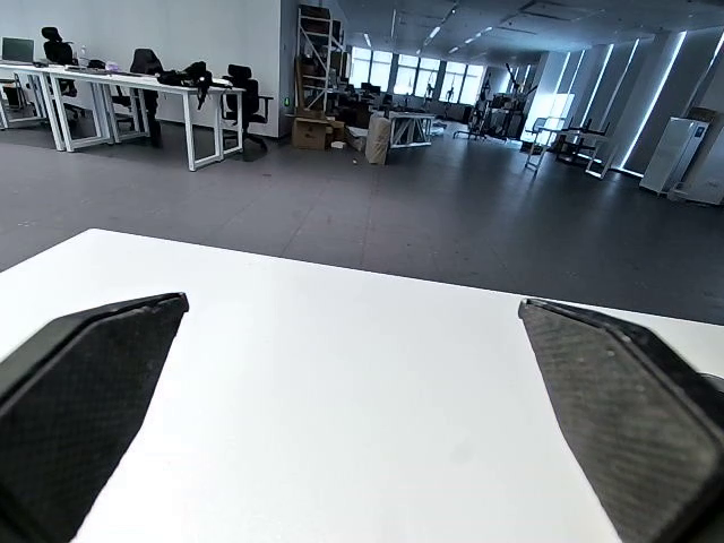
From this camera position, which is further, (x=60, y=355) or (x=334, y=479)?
(x=334, y=479)

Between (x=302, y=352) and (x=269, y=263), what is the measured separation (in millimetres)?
165

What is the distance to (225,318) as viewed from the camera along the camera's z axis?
31.7 centimetres

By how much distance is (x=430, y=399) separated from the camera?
0.264 meters

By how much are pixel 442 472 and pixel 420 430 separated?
31mm

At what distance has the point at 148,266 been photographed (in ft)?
1.235

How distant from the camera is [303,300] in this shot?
35.7 cm

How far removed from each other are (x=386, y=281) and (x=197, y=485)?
28.1 cm

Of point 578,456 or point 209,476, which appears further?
point 209,476

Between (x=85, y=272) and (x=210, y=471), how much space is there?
0.922 feet

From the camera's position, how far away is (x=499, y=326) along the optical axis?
0.364 metres

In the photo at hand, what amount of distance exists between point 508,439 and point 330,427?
4.94 inches

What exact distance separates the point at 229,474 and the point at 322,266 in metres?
0.267

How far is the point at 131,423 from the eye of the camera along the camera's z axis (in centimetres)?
7.2

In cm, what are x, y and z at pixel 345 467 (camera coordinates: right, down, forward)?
(-1.1, 10.8, 20.8)

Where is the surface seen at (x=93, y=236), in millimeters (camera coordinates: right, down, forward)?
(-328, -64, 417)

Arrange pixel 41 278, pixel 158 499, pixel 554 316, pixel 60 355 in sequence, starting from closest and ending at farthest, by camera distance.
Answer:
pixel 60 355, pixel 554 316, pixel 158 499, pixel 41 278

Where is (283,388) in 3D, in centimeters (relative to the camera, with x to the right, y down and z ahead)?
(-6.0, 7.4, 25.5)

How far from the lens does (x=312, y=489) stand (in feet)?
0.637

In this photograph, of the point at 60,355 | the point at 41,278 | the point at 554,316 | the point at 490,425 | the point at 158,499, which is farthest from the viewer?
the point at 41,278

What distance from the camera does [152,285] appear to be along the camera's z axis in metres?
0.347

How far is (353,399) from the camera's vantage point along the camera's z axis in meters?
0.254

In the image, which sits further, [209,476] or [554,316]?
[209,476]
